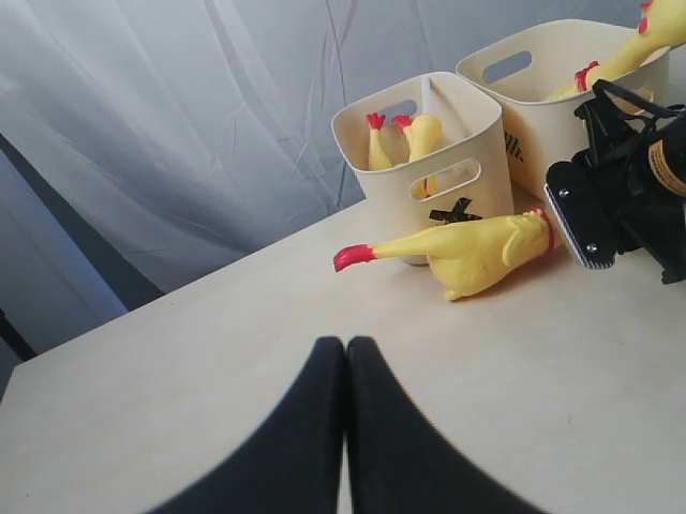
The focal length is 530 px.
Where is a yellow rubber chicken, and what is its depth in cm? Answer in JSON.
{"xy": [473, 254], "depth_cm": 52.4}
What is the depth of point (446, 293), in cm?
57.2
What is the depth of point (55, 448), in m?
0.61
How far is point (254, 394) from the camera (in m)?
0.56
